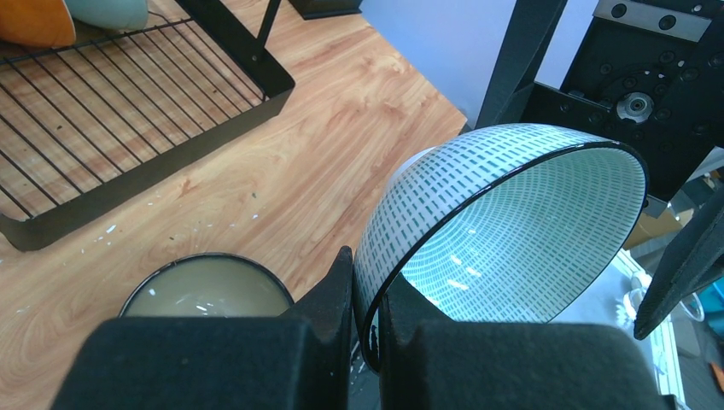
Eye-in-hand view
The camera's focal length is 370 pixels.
### How far is the spot at pixel [319, 296] from me, looking through this camera?
9.3 centimetres

### How far is the spot at pixel [680, 149] from me, looking through this camera?
17.1 centimetres

### How far is the spot at pixel [177, 198] from me, looking through this camera?
35.1 centimetres

### How far is the spot at pixel [615, 167] from me, looking through this camera?
12.1 centimetres

